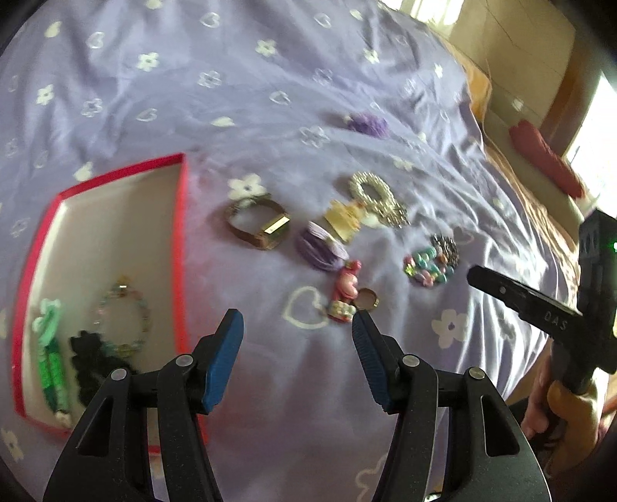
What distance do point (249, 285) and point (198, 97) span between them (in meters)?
0.367

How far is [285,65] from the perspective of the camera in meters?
0.389

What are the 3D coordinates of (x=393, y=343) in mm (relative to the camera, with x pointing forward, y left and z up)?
(85, -38, -36)

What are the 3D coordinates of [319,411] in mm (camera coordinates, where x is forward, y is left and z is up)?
(134, -15, -104)

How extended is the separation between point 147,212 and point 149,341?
5.54 inches

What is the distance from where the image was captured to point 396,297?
202 mm

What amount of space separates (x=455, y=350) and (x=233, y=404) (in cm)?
18.1

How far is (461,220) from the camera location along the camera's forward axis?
294mm

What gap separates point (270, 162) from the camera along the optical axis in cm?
28.1

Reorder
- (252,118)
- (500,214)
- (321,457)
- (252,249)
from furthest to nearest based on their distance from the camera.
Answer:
(500,214) > (252,118) > (252,249) > (321,457)

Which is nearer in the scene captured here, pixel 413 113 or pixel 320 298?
pixel 320 298

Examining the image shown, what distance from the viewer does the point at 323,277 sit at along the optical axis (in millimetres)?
206

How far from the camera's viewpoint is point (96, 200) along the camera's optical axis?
0.220 metres

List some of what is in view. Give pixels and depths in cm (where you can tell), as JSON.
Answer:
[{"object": "purple bow", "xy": [319, 247], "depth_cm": 21.3}, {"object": "gold-brown bangle", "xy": [258, 228]}, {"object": "small gold ring", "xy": [368, 299]}, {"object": "green clip", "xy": [48, 339]}, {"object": "pearl scrunchie", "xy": [373, 190], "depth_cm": 28.4}, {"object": "yellow clip", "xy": [343, 219], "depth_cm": 22.7}]

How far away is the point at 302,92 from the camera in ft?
1.320

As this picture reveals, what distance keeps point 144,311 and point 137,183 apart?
17.4cm

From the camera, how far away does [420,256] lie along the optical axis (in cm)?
23.5

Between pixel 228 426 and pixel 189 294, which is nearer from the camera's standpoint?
pixel 228 426
